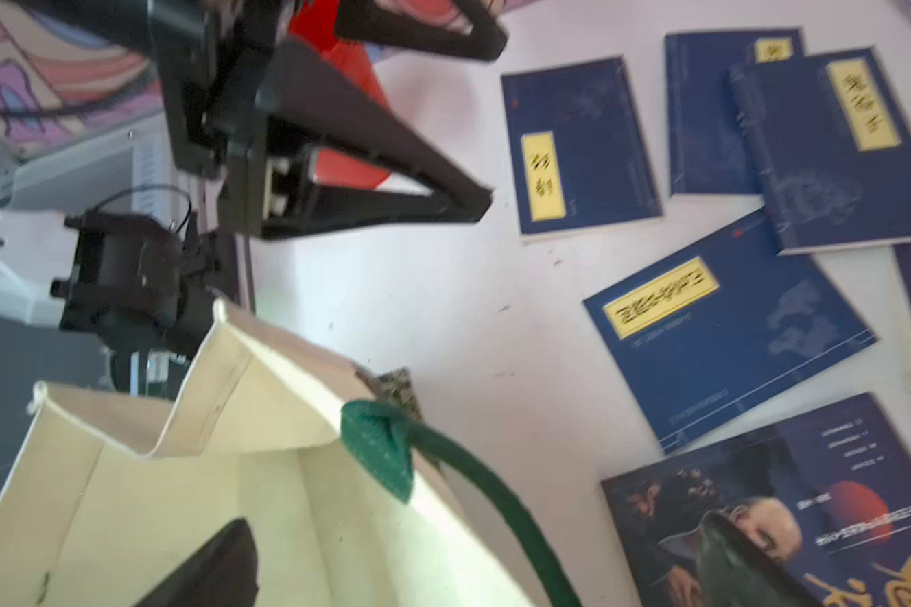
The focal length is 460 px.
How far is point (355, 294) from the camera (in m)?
0.453
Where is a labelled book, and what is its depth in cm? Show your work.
Pixel: (729, 319)
Opposite edges: (623, 378), (821, 272)
Apparent size = sqrt((821 - 623)^2 + (378 - 272)^2) = 225 px
Physical size ≈ 19.2 cm
Depth = focal length * physical size / apparent size = 460 * 19.2 / 225 = 39.3 cm
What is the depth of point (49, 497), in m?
0.199
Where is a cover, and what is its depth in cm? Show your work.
Pixel: (848, 185)
Opposite edges: (759, 177), (909, 130)
Apparent size = sqrt((909 - 759)^2 + (177 - 130)^2) = 157 px
Physical size ≈ 14.8 cm
Depth = focal length * physical size / apparent size = 460 * 14.8 / 157 = 43.4 cm
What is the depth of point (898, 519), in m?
0.330
